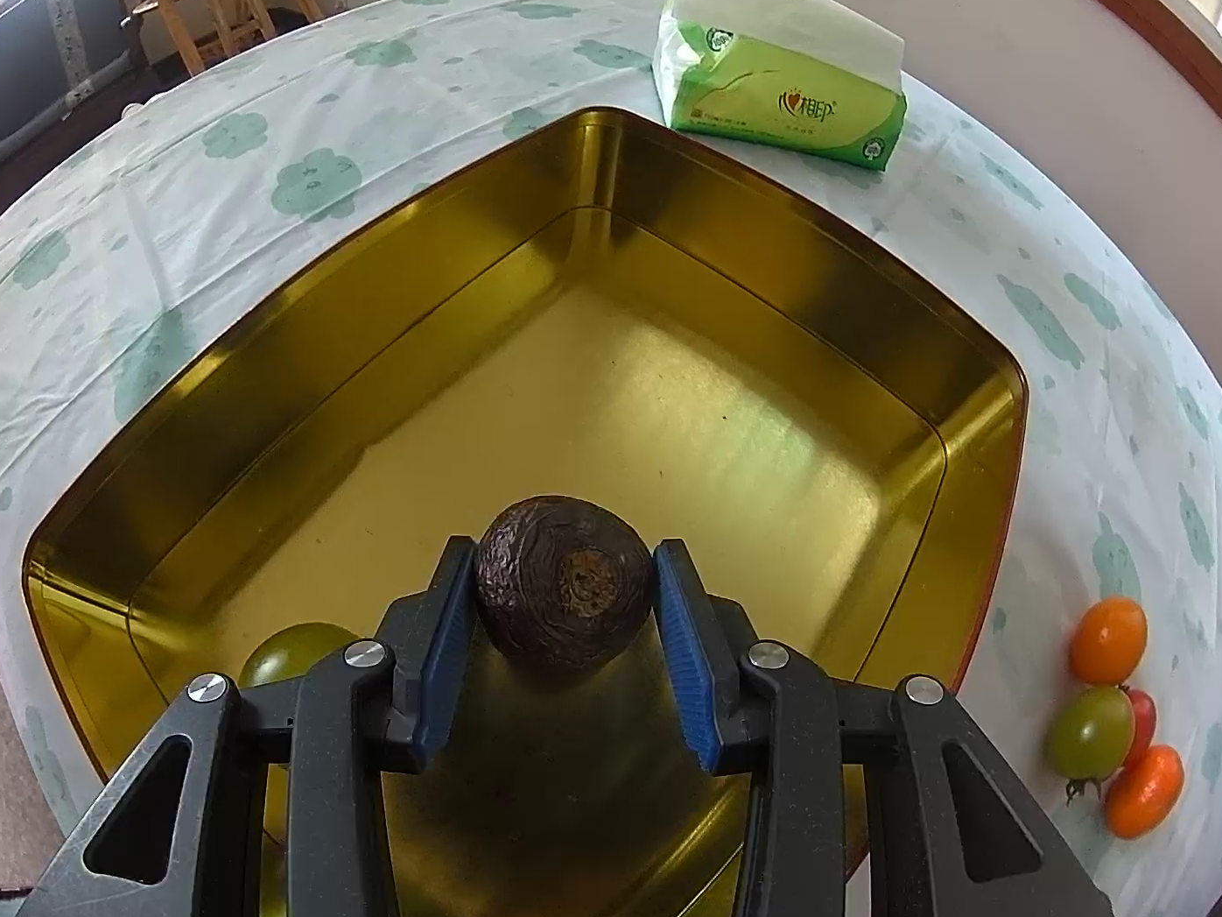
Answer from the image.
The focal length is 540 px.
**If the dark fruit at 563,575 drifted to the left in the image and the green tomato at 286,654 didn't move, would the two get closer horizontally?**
yes

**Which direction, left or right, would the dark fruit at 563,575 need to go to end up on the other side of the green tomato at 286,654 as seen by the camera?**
left

